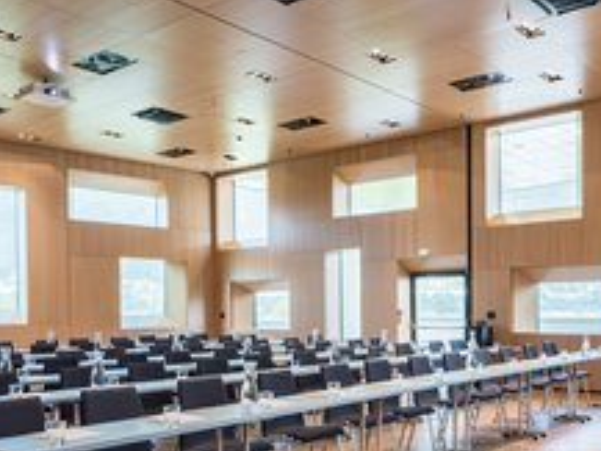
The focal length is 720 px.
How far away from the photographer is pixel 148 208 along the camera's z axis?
60.3 ft

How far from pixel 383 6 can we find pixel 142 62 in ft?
12.8

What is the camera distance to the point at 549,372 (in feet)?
29.9

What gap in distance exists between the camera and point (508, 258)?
1280 centimetres

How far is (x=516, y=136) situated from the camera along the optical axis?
524 inches

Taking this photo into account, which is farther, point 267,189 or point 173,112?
point 267,189

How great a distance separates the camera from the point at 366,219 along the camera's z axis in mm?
15322

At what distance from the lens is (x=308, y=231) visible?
1652 cm

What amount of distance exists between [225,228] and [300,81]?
313 inches

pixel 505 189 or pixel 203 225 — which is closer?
pixel 505 189

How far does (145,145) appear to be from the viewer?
1621 cm

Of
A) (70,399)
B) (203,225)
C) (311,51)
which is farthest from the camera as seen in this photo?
(203,225)

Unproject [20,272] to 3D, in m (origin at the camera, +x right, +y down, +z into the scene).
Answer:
(-5.52, 1.04, 16.16)

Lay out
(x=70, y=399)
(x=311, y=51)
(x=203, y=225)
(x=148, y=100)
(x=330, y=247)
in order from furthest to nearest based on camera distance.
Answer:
(x=203, y=225) > (x=330, y=247) > (x=148, y=100) > (x=311, y=51) > (x=70, y=399)

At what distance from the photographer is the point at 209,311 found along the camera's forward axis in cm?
1873

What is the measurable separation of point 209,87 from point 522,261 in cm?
608

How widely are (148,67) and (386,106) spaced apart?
13.1ft

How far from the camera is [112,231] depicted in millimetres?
17365

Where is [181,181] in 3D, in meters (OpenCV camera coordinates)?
(-2.71, -1.02, 18.67)

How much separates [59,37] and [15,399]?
646 centimetres

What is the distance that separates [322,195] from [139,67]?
6.11 metres

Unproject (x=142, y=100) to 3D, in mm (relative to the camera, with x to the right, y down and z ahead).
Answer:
(-2456, -2011, 12871)

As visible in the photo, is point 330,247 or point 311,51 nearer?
point 311,51
